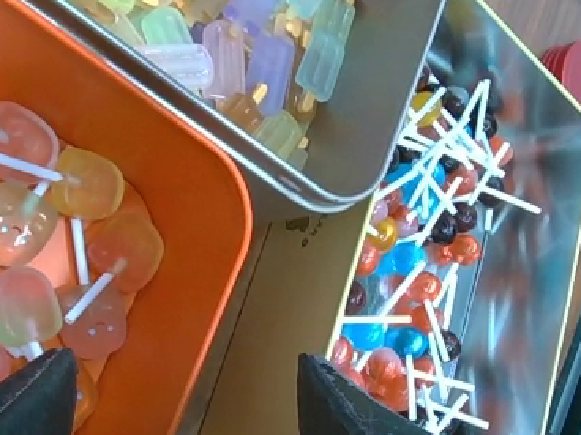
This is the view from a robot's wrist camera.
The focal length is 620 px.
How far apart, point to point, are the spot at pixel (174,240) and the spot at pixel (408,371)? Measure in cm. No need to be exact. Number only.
12
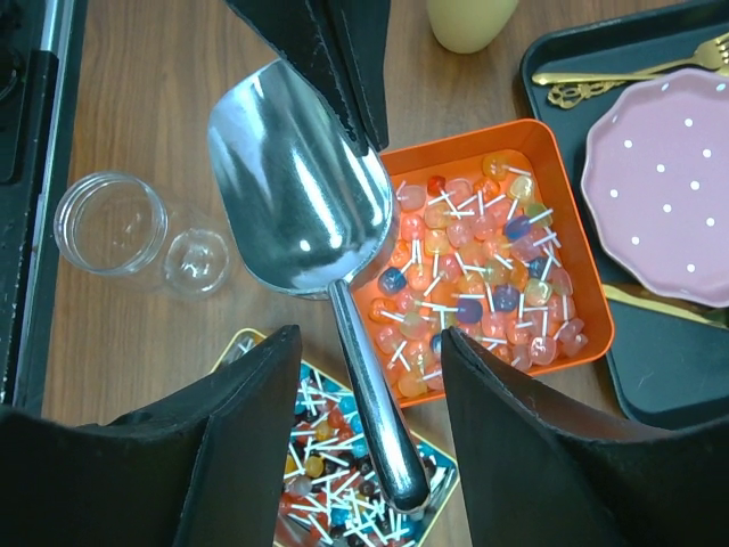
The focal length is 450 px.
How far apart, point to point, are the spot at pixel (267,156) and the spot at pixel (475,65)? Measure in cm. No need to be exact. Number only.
30
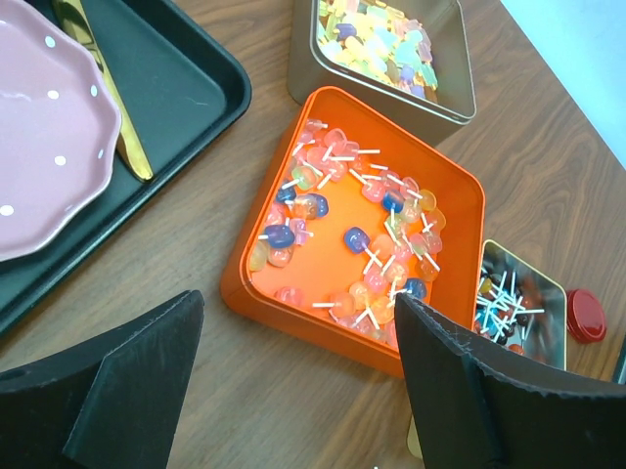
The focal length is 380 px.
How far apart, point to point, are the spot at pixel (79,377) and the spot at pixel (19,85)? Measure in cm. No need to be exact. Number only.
26
